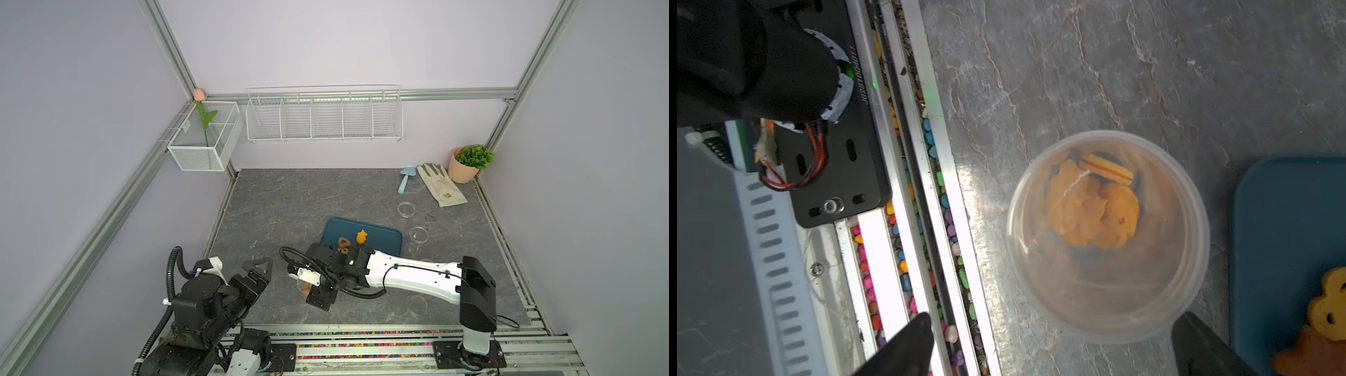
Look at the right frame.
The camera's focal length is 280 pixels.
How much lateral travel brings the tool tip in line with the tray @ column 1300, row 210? 179mm to the right
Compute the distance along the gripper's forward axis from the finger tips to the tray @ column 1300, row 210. 110mm
